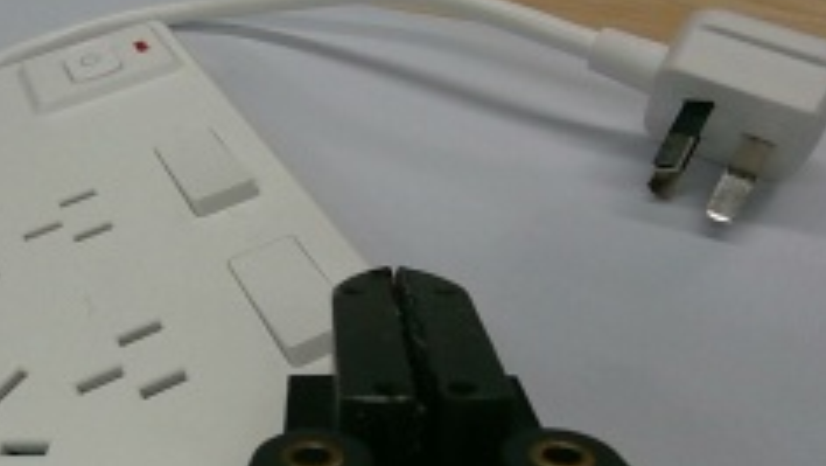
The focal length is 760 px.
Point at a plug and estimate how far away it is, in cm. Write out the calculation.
Pixel: (743, 85)
Edges: (593, 51), (813, 149)
Apparent size = √((813 - 593)² + (149 - 51)²) = 241 px
Actual size ≈ 5.3 cm
Distance = focal length · actual size / apparent size = 760 · 5.3 / 241 = 16.7 cm
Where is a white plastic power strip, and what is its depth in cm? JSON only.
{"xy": [110, 257], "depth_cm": 14.6}
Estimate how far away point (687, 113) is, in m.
0.168
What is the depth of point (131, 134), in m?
0.175
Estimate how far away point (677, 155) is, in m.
0.167
